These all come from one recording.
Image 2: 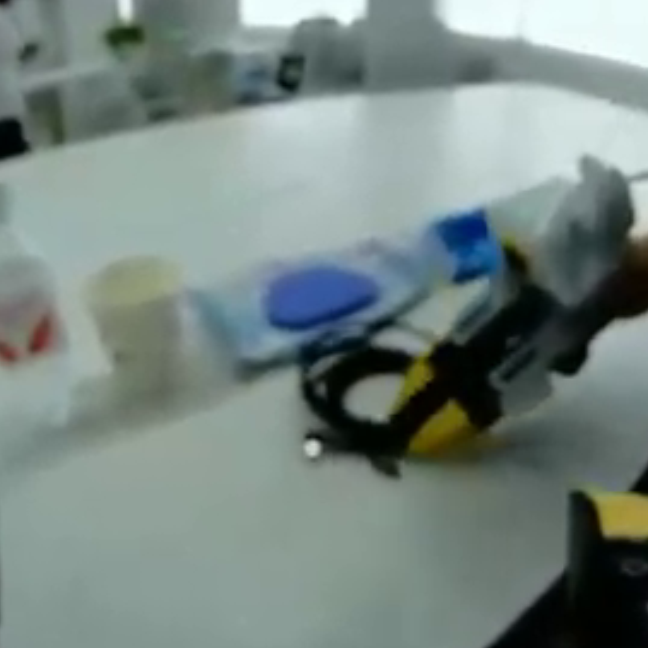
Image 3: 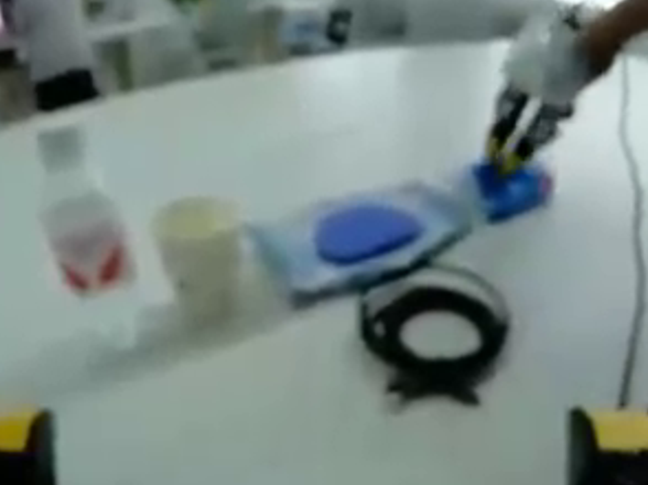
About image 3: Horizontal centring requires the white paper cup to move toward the right.
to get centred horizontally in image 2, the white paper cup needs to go right.
